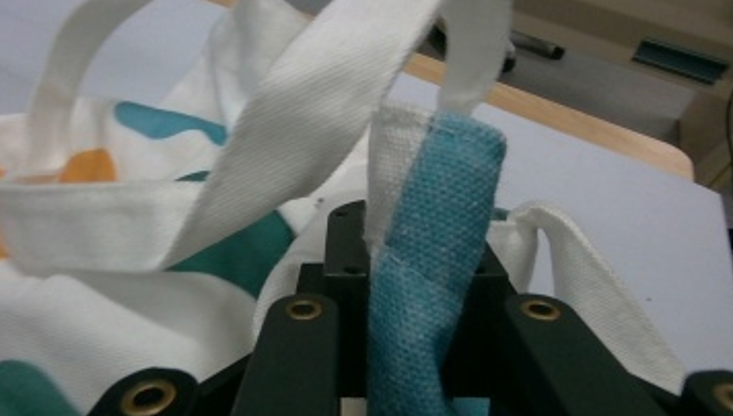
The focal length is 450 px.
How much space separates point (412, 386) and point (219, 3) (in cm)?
56.9

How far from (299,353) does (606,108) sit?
1.927 metres

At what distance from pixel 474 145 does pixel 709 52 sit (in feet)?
4.684

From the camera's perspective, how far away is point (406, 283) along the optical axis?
2.95 inches

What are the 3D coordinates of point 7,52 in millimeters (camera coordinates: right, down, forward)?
(-296, -128, 359)

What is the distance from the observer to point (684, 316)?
26.9 cm

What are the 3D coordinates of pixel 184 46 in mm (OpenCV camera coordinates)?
(-169, -150, 409)

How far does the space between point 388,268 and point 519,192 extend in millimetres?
275

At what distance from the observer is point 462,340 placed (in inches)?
3.12

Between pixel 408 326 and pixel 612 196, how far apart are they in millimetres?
325

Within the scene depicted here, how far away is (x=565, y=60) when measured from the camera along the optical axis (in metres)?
1.971

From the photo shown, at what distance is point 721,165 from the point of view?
1276mm

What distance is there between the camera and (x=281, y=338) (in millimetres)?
64

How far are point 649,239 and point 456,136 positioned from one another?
304 millimetres

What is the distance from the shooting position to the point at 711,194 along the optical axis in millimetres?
364

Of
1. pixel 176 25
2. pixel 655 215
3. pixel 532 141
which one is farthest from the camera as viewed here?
pixel 176 25

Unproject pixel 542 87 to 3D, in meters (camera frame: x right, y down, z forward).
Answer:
(0.682, -0.468, 1.750)

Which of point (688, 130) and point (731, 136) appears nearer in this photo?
point (731, 136)

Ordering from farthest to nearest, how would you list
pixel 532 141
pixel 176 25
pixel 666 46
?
pixel 666 46 > pixel 176 25 > pixel 532 141

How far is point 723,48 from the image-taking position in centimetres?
113.0

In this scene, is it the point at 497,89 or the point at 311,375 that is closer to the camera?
the point at 311,375

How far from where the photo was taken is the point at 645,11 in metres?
1.174

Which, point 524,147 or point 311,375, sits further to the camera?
point 524,147
